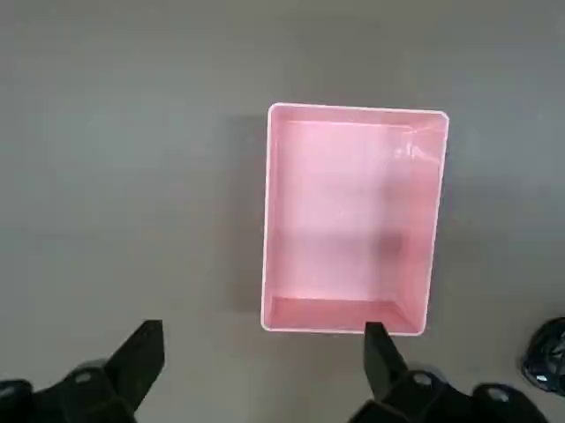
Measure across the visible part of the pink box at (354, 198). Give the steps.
Physical size ~ 32.8 cm
Opposite edges: (350, 332), (358, 108)
Size in the image = sqrt((358 - 350)**2 + (332 - 108)**2) = 224 px
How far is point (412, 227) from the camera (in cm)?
54.8
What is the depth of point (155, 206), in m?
0.568
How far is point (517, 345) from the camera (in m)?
0.614
